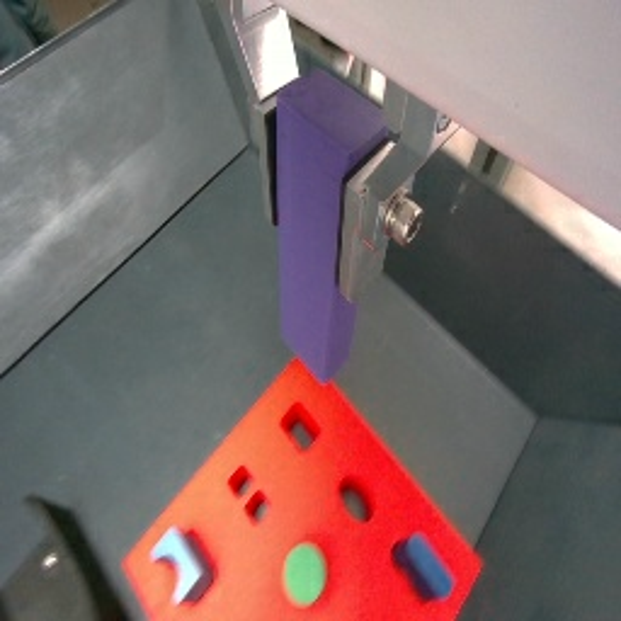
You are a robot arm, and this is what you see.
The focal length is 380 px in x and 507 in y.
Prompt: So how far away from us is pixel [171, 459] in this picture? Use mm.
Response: 423

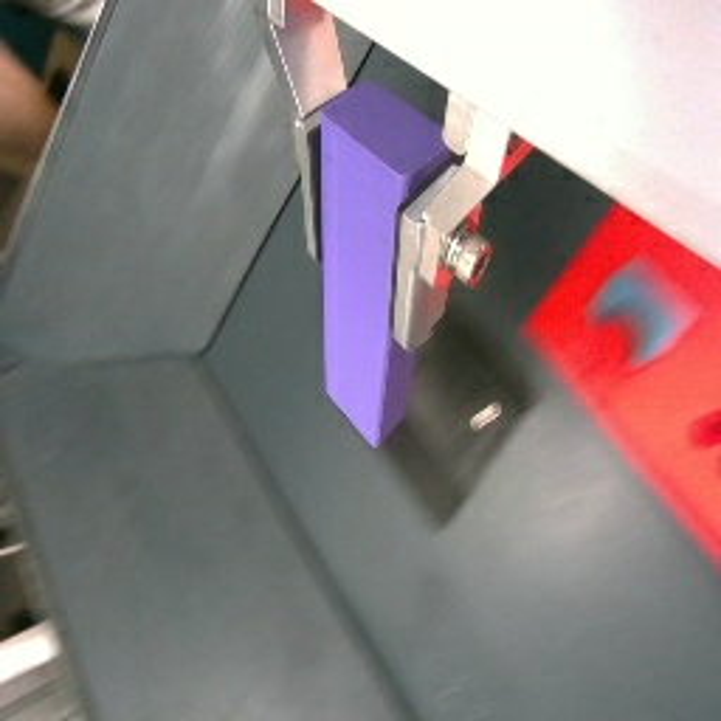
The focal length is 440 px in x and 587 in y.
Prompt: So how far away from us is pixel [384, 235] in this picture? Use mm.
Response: 125

